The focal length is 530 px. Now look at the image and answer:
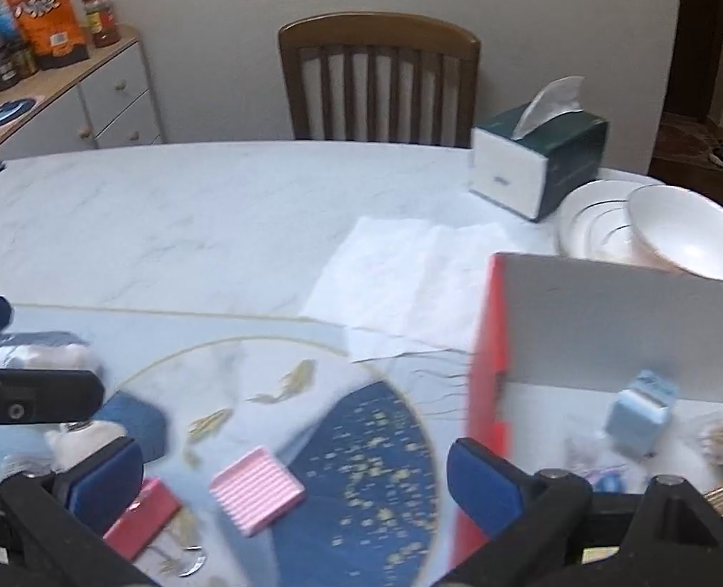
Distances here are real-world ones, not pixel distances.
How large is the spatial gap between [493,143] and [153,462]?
0.402m

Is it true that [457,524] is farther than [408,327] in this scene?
No

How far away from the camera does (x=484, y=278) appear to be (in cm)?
43.4

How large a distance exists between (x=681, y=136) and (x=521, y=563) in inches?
119.25

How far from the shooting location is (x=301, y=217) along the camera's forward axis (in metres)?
0.511

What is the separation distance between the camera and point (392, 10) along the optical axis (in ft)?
3.493

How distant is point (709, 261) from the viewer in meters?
0.356

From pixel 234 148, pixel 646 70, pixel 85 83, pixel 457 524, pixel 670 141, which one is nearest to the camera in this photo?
pixel 457 524

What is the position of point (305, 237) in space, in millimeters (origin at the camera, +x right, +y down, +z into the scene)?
(-51, -51, 485)

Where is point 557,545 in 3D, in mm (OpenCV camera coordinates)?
(31, 37, 70)

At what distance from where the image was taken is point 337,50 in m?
1.128

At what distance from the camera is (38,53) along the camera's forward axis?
3.132 feet

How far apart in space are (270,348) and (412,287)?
0.402 feet

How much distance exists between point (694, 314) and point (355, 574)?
25.6 cm

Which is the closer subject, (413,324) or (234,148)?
(413,324)

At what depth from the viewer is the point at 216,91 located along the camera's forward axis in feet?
4.039

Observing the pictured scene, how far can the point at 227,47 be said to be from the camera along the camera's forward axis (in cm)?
114.9
